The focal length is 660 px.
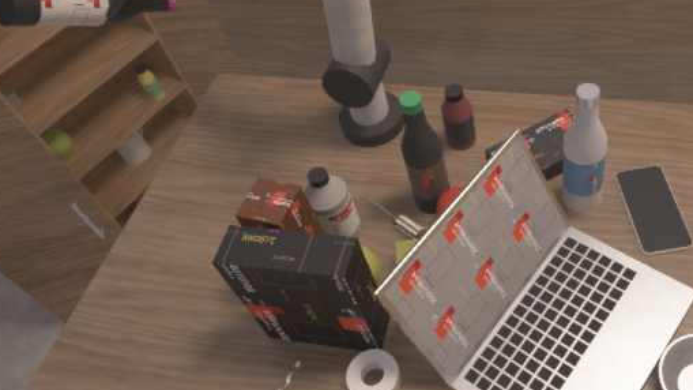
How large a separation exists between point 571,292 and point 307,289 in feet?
1.21

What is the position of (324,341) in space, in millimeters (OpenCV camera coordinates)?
(-28, 206, 947)

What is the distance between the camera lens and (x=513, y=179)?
88.8cm

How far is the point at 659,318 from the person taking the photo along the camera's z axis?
841 millimetres

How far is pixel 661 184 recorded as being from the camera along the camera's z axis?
3.170ft

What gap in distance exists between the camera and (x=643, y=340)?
83.0 centimetres

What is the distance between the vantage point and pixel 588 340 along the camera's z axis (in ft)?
2.79

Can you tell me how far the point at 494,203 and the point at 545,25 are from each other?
430mm

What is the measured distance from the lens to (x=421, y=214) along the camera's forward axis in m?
1.06

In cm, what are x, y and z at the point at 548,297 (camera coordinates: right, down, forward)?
(28.2, 14.5, 90.0)

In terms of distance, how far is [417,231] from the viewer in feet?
3.33

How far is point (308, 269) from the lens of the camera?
78.8cm

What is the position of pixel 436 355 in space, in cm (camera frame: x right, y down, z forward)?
(11.6, 20.5, 84.5)

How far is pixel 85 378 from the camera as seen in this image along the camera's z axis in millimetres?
1030
